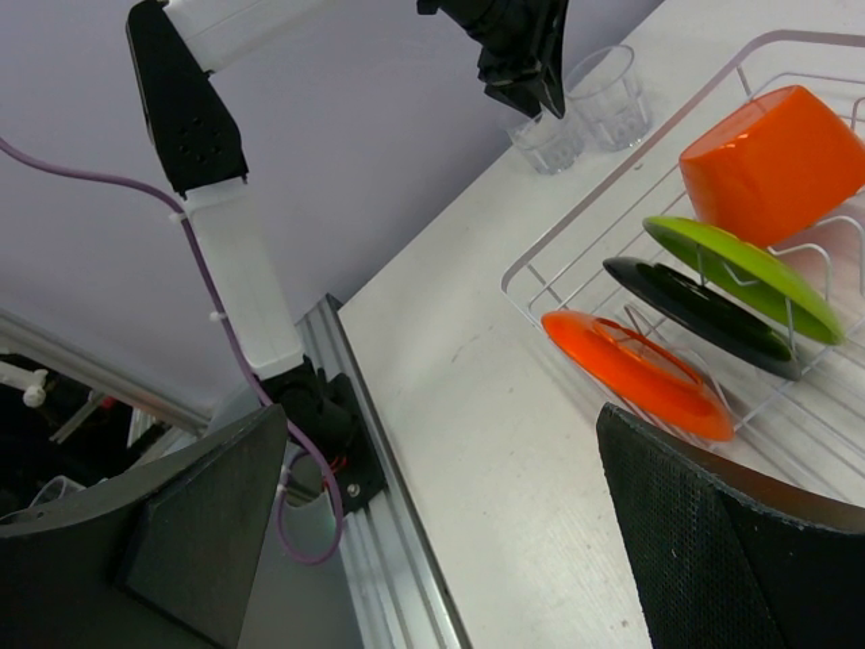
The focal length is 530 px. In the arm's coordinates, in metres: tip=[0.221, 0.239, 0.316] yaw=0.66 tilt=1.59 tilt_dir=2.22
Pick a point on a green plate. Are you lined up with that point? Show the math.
Green plate: at (771, 280)
Where the gripper would land if lowered straight down: (717, 613)
Error right in the picture: about 0.104 m
Error up in the picture: about 0.133 m
Picture right, in the arm's axes = (cos(yaw), sin(yaw)) = (cos(0.66), sin(0.66)) = (0.790, 0.613)
Picture up, in the arm's axes = (-sin(yaw), cos(yaw)) = (-0.613, 0.790)
Move = error right * picture right + error up * picture up = 0.104 * (0.790, 0.613) + 0.133 * (-0.613, 0.790) = (0.001, 0.169) m
New position = tip + move = (0.221, 0.239) + (0.001, 0.169) = (0.222, 0.408) m
Length of the move = sqrt(0.001^2 + 0.169^2) = 0.169 m
Lined up (within 0.02 m)? 0.169 >= 0.02, so no
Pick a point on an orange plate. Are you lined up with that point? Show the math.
Orange plate: at (619, 357)
Where the gripper would land if lowered straight down: (717, 613)
Error right in the picture: about 0.011 m (measured parallel to the ground, though from here the point appears left of the landing spot)
Error up in the picture: about 0.120 m
Picture right, in the arm's axes = (cos(yaw), sin(yaw)) = (cos(0.66), sin(0.66)) = (0.790, 0.613)
Picture up, in the arm's axes = (-sin(yaw), cos(yaw)) = (-0.613, 0.790)
Move = error right * picture right + error up * picture up = 0.011 * (0.790, 0.613) + 0.120 * (-0.613, 0.790) = (-0.065, 0.102) m
New position = tip + move = (0.221, 0.239) + (-0.065, 0.102) = (0.156, 0.341) m
Length of the move = sqrt((-0.065)^2 + 0.102^2) = 0.121 m
Lined up (within 0.02 m)? 0.121 >= 0.02, so no
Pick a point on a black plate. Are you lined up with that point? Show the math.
Black plate: at (707, 314)
Where the gripper would land if lowered straight down: (717, 613)
Error right in the picture: about 0.067 m
Error up in the picture: about 0.133 m
Picture right, in the arm's axes = (cos(yaw), sin(yaw)) = (cos(0.66), sin(0.66)) = (0.790, 0.613)
Picture up, in the arm's axes = (-sin(yaw), cos(yaw)) = (-0.613, 0.790)
Move = error right * picture right + error up * picture up = 0.067 * (0.790, 0.613) + 0.133 * (-0.613, 0.790) = (-0.029, 0.146) m
New position = tip + move = (0.221, 0.239) + (-0.029, 0.146) = (0.192, 0.385) m
Length of the move = sqrt((-0.029)^2 + 0.146^2) = 0.149 m
Lined up (within 0.02 m)? 0.149 >= 0.02, so no
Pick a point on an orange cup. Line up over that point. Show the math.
Orange cup: at (781, 161)
Where the gripper would land if lowered straight down: (717, 613)
Error right in the picture: about 0.146 m
Error up in the picture: about 0.229 m
Picture right, in the arm's axes = (cos(yaw), sin(yaw)) = (cos(0.66), sin(0.66)) = (0.790, 0.613)
Picture up, in the arm's axes = (-sin(yaw), cos(yaw)) = (-0.613, 0.790)
Move = error right * picture right + error up * picture up = 0.146 * (0.790, 0.613) + 0.229 * (-0.613, 0.790) = (-0.025, 0.270) m
New position = tip + move = (0.221, 0.239) + (-0.025, 0.270) = (0.196, 0.509) m
Length of the move = sqrt((-0.025)^2 + 0.270^2) = 0.271 m
Lined up already (within 0.02 m)? 0.271 >= 0.02, so no
